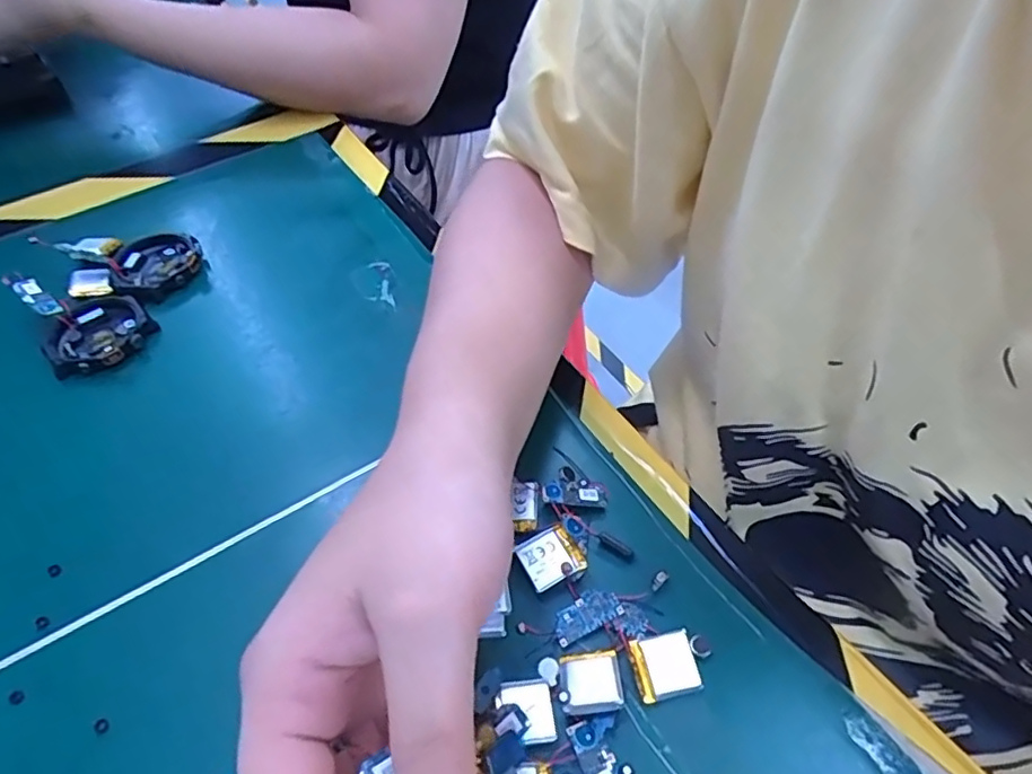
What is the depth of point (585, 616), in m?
0.244
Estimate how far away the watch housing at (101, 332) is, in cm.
35.3
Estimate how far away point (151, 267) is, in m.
0.384
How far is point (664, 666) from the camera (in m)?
0.232
